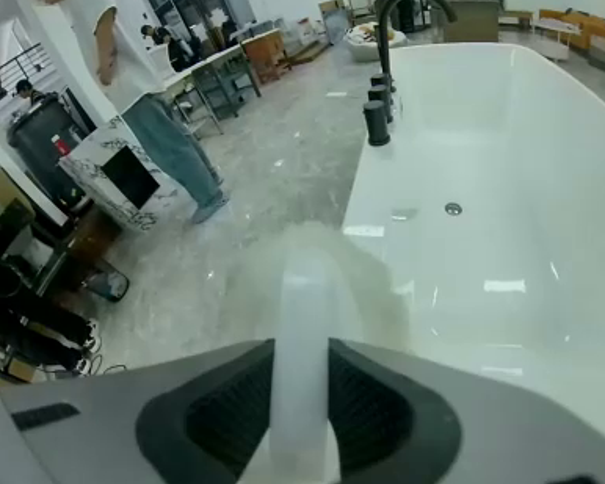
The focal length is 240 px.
Measure the straight-line distance from the person seen at (108, 44) to the spot at (249, 18). Report lengths in feet. A rough figure will do. Digits only.
20
Find a black faucet and give the pixel.
(384, 46)
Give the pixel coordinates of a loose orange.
Not visible.
What's the depth of the spot at (256, 158) in this frame? Report lengths in feet. A rough figure will do. Digits only.
6
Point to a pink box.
Not in view.
